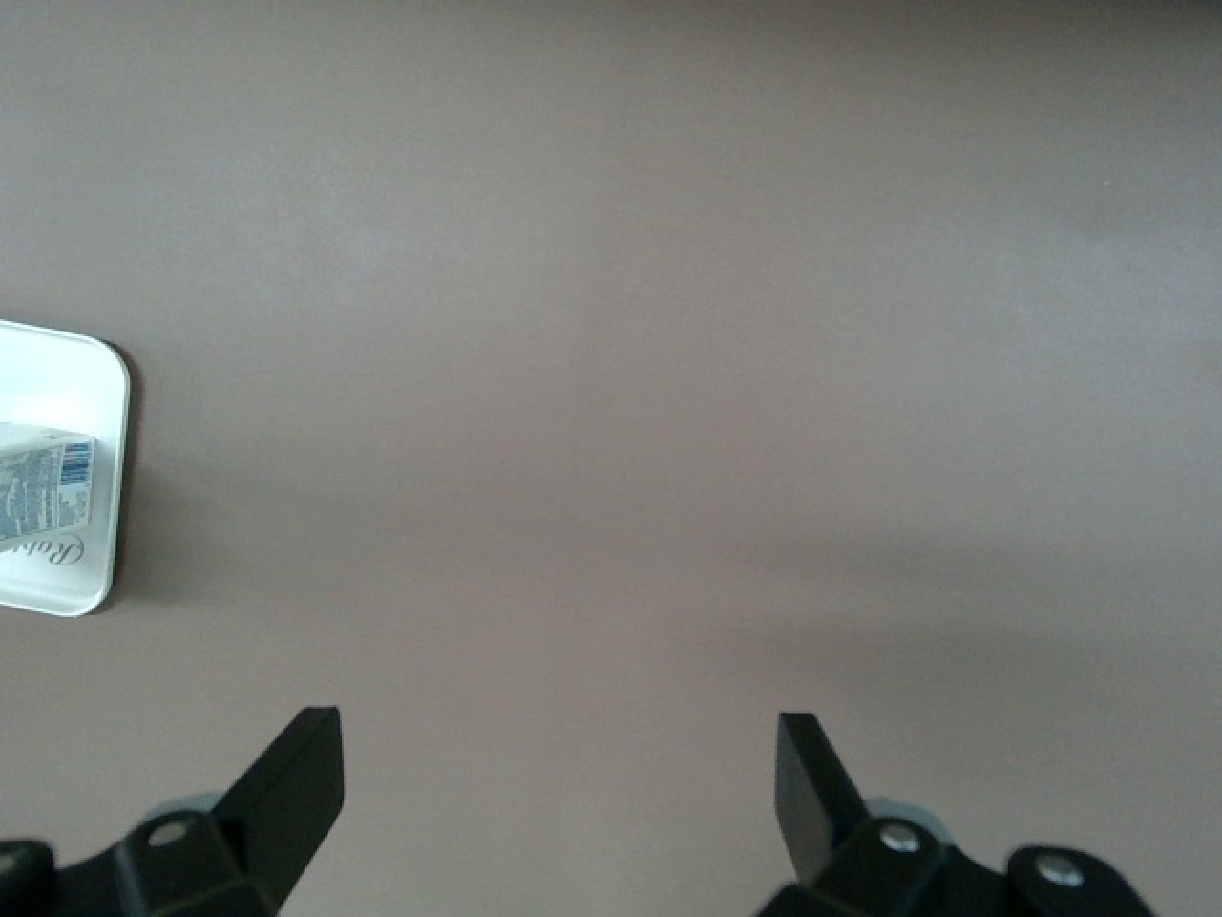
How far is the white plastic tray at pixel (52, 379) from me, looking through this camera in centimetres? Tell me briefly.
The depth is 55.1 cm.
